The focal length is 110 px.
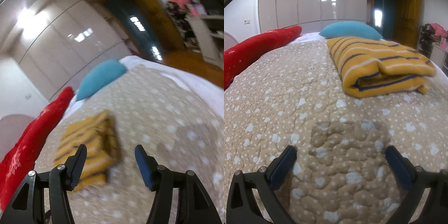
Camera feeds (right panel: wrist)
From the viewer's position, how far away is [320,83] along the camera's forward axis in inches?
7.33

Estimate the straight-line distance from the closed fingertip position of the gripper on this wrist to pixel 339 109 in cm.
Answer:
4.3

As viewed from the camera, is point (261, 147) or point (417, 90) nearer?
point (261, 147)

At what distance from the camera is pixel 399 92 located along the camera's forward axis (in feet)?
0.520

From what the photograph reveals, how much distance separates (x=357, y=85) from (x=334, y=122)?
0.200 feet

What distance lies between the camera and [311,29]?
1518mm

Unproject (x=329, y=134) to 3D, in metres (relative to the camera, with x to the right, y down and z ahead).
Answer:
(-0.007, 0.025, 0.113)

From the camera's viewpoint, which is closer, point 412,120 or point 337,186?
point 337,186

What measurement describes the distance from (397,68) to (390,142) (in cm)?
10.5

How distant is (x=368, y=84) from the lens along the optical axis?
0.146 m

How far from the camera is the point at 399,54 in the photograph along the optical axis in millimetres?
145

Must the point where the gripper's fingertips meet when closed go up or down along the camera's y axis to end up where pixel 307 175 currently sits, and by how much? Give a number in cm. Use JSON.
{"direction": "down", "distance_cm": 1.9}

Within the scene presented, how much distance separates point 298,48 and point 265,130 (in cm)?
44.2

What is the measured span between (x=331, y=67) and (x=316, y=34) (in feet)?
3.207

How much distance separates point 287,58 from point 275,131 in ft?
1.095

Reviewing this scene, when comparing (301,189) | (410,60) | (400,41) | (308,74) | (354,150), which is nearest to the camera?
(301,189)

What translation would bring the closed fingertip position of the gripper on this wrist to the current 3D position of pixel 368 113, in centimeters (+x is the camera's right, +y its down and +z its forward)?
(3.6, -3.7, 0.2)

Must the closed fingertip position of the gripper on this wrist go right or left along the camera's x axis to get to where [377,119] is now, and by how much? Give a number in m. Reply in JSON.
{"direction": "right", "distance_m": 0.045}

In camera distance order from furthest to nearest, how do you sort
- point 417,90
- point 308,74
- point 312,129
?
point 308,74
point 417,90
point 312,129

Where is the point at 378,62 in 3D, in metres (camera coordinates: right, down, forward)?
(0.055, -0.066, 0.121)

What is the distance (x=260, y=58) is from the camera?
0.395m

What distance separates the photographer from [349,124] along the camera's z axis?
122 millimetres

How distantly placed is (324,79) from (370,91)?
0.293 ft

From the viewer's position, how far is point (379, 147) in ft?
0.323

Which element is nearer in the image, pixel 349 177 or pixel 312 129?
pixel 349 177

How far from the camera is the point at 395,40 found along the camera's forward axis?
6.987 ft

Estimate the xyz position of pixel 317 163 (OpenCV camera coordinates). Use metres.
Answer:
(-0.018, 0.049, 0.091)
